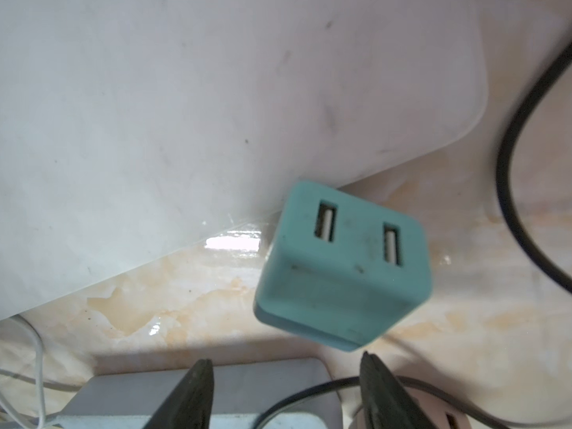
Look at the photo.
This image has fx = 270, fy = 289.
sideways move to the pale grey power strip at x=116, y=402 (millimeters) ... left by 100
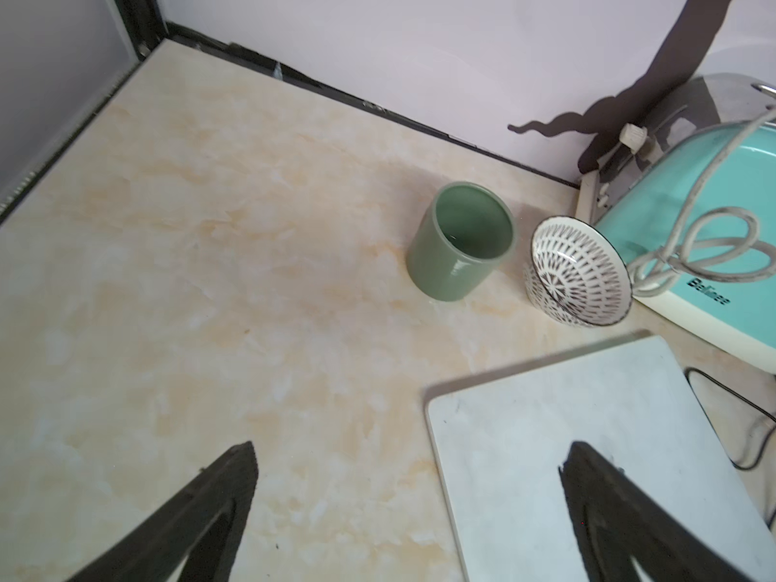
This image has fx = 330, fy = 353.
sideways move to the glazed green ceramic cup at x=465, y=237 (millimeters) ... right by 62
